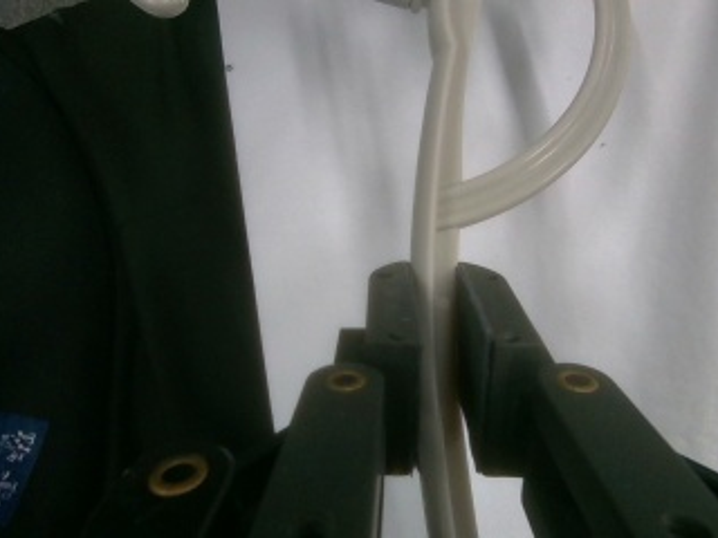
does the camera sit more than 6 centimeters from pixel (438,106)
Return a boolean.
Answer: true
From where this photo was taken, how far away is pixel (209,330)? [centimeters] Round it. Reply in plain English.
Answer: Somewhere near 23 centimeters.
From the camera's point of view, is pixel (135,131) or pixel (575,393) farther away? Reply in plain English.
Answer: I'd go with pixel (135,131).
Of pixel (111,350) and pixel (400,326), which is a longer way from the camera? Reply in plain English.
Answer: The more distant is pixel (111,350).
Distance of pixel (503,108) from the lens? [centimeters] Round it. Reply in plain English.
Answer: Approximately 17 centimeters.
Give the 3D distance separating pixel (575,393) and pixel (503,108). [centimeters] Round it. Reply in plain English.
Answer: Around 13 centimeters.
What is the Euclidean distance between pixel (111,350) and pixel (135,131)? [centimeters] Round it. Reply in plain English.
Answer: Roughly 11 centimeters in a straight line.
